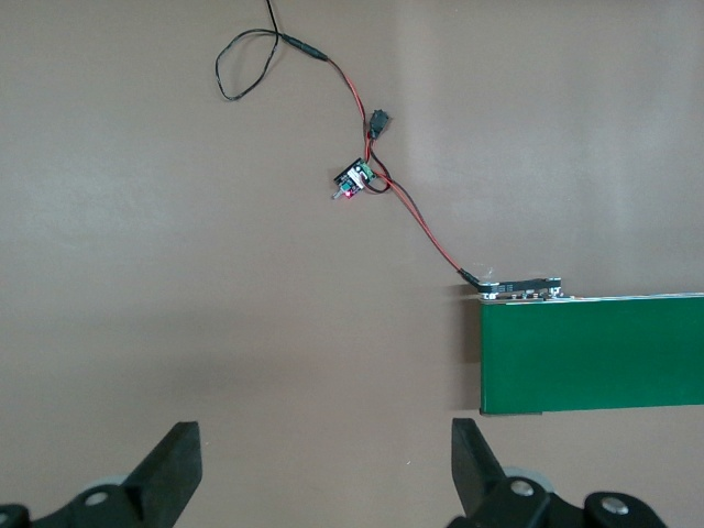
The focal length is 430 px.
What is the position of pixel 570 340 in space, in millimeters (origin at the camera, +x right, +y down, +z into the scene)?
(284, 95, 561)

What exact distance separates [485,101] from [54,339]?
0.71 m

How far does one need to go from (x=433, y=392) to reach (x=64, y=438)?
558 millimetres

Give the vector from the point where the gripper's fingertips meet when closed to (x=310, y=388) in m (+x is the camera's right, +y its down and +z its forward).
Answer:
(-0.056, 0.116, 0.470)

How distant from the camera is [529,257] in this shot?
24.47 inches

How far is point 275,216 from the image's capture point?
2.007 ft

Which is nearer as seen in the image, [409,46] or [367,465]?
[409,46]

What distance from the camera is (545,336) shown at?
56.1cm

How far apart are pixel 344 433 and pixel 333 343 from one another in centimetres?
14.0

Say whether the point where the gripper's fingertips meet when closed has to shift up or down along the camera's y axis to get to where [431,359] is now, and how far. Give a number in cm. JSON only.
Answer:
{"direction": "down", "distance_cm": 7.2}

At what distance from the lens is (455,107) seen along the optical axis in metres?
0.60

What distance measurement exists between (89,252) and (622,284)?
2.563 feet

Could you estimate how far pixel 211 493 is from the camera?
64.5 cm

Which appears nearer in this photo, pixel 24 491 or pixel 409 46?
pixel 409 46

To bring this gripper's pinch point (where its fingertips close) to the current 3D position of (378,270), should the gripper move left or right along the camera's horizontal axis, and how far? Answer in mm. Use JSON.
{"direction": "right", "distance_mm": 44}

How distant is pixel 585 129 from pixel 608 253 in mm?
183

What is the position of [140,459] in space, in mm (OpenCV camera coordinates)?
(-325, 288, 638)

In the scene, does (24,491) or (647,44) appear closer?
(647,44)

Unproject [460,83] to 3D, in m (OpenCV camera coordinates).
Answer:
(0.148, -0.262, 0.599)

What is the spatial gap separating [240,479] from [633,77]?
823 millimetres

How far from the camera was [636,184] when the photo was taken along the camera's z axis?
24.19 inches

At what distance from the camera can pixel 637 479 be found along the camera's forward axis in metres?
0.65

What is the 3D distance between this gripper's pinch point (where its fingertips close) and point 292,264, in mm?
466

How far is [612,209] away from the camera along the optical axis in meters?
0.62

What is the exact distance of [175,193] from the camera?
607 millimetres
